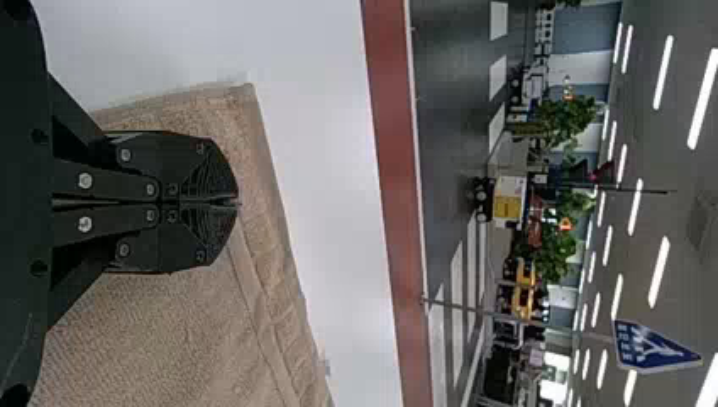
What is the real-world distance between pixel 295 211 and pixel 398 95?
2479 mm

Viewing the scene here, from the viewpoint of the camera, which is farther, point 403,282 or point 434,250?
point 434,250

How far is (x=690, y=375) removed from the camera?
4429mm

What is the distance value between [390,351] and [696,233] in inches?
226.15

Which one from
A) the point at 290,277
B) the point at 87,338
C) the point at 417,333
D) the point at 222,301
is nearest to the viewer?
the point at 87,338

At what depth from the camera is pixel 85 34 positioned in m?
0.159

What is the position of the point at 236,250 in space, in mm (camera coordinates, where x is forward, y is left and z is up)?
(244, 82, -32)

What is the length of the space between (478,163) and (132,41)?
584.9 cm

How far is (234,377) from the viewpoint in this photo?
0.251 meters

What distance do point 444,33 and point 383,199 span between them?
1.987 meters

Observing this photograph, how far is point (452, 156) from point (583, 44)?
1115.7cm

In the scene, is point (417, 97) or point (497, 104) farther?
point (497, 104)

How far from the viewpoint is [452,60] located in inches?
151.18

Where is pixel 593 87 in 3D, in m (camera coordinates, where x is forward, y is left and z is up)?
(12.151, -7.836, 3.833)

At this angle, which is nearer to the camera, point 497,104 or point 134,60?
point 134,60

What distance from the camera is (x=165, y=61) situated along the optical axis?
0.193 metres

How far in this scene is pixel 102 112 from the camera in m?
0.168

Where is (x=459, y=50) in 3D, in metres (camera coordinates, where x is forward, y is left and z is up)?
(4.090, -1.126, 1.701)

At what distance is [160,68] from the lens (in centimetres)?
19.1

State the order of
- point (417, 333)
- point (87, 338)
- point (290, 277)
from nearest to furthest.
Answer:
point (87, 338) < point (290, 277) < point (417, 333)

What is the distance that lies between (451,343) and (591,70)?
451.85 inches

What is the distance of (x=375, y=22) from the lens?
2.210m

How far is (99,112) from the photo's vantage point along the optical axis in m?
0.166
